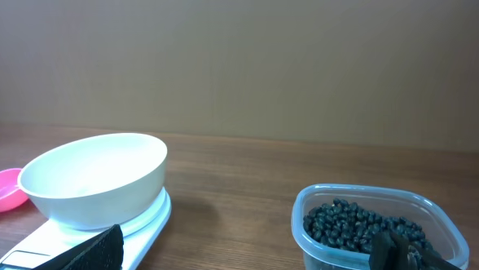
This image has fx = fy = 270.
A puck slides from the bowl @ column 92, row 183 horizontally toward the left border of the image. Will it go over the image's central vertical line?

no

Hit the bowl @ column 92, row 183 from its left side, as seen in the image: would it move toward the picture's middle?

yes

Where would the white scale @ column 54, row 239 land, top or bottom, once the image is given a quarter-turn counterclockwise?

bottom

